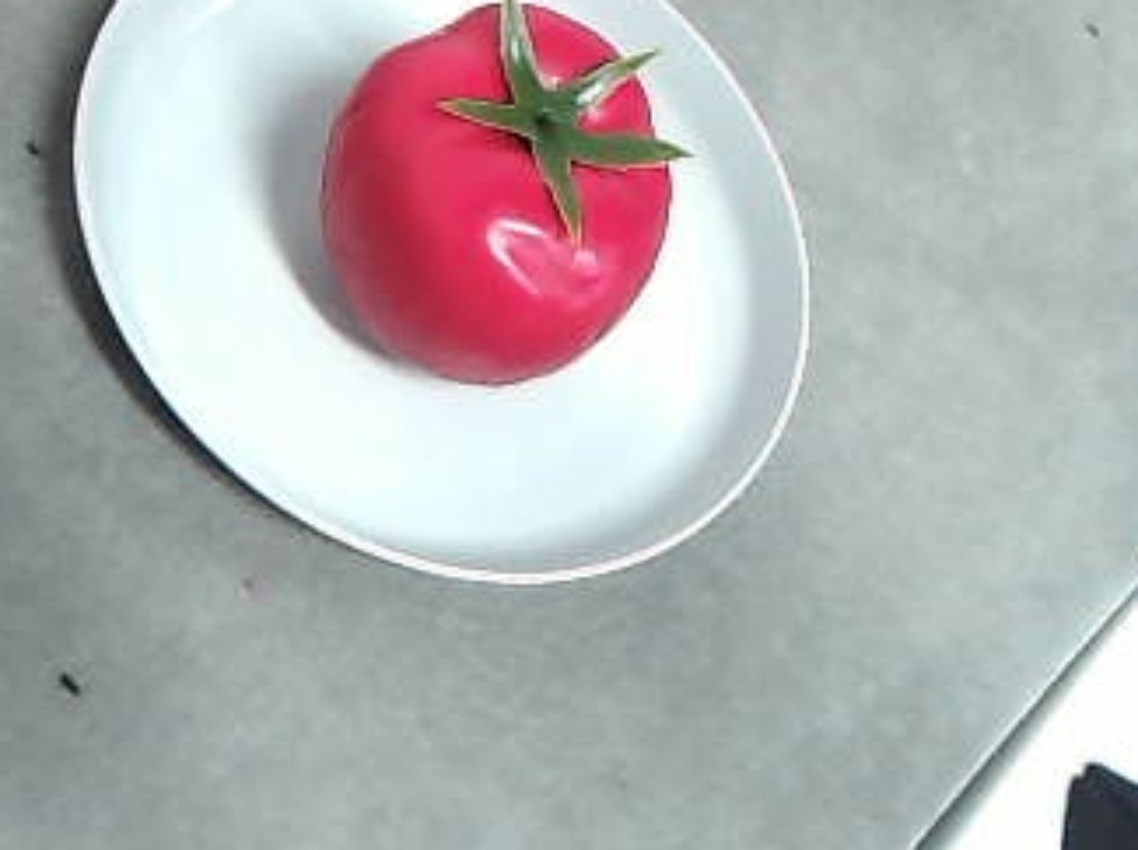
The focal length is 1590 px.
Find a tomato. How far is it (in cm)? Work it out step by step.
Position in the image: (495, 197)
Opposite edges: (408, 357), (583, 25)
Apparent span = sqrt((583 - 408)^2 + (357 - 25)^2) = 375 px
Real span: about 8.6 cm
Depth = focal length * real span / apparent span = 1590 * 8.6 / 375 = 36.5 cm
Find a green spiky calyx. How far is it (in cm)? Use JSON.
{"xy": [540, 117], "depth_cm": 33.9}
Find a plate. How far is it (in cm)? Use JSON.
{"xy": [236, 40], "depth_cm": 38.8}
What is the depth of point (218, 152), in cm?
37.5
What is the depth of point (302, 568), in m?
0.350
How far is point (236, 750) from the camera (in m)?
0.329
